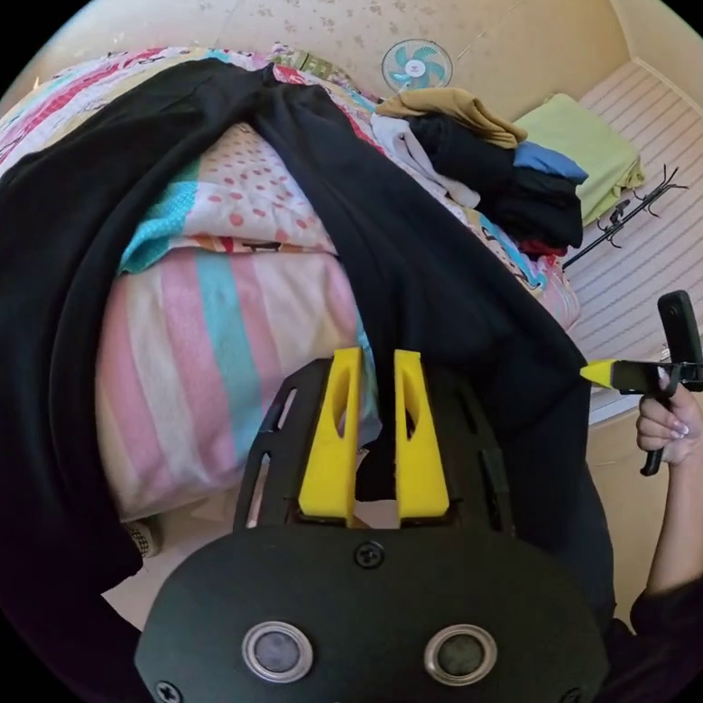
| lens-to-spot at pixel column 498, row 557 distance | 3.9 cm |
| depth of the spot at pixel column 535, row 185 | 40.6 cm |
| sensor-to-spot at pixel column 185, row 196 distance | 10.8 cm |
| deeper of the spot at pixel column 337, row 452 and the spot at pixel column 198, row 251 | The spot at pixel column 198, row 251 |
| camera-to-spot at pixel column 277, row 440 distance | 8.1 cm |
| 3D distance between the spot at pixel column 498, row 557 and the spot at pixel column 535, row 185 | 67.6 cm |
